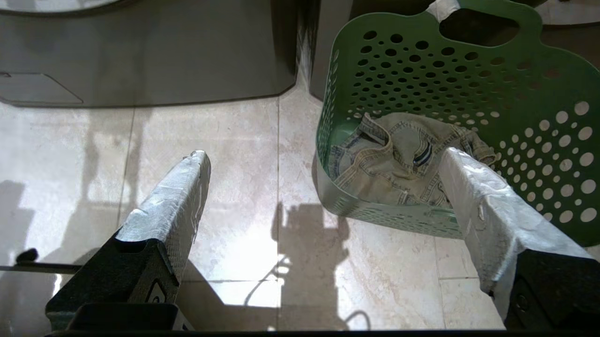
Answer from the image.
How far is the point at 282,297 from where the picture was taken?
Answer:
around 600 millimetres
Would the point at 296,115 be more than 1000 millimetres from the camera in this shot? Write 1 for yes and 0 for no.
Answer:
0
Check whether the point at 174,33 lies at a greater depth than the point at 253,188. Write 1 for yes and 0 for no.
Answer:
0
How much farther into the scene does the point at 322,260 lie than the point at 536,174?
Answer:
around 132 millimetres
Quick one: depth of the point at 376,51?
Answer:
around 484 millimetres
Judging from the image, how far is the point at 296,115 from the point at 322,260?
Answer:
around 326 millimetres
